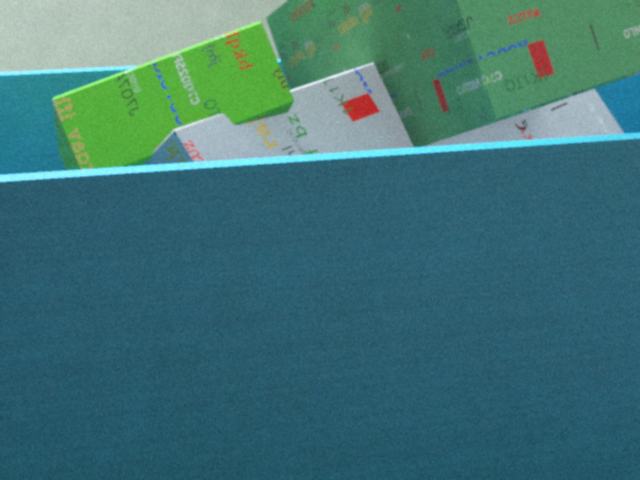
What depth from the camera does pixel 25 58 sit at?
342.7 centimetres

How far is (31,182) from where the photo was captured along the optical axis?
37.5 centimetres

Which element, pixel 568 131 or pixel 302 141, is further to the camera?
pixel 568 131

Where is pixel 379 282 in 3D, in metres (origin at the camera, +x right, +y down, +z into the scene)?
(0.016, 0.011, 0.408)

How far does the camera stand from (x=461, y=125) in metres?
0.485

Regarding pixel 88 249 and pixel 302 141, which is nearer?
pixel 88 249

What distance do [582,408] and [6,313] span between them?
16.4cm

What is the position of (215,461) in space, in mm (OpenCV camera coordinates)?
(-28, 58, 405)

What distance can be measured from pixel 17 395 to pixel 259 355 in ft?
0.207

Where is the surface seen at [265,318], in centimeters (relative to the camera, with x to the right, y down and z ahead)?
(-1.4, 2.1, 40.1)

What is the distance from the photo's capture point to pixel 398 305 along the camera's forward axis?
1.349 ft

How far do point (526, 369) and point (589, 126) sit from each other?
0.627ft

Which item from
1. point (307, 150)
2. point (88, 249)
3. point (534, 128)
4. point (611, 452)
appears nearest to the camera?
point (88, 249)

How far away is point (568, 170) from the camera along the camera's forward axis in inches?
16.47

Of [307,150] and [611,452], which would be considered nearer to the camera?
[611,452]

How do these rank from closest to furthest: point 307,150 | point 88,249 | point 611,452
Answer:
point 88,249 < point 611,452 < point 307,150

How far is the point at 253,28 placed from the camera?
1.609ft

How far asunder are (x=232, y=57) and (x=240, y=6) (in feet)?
11.217

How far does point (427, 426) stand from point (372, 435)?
0.63 inches

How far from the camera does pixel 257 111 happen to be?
0.487 m

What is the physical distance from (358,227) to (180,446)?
74 millimetres

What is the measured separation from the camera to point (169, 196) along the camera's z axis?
387mm

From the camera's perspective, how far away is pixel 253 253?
1.300 feet
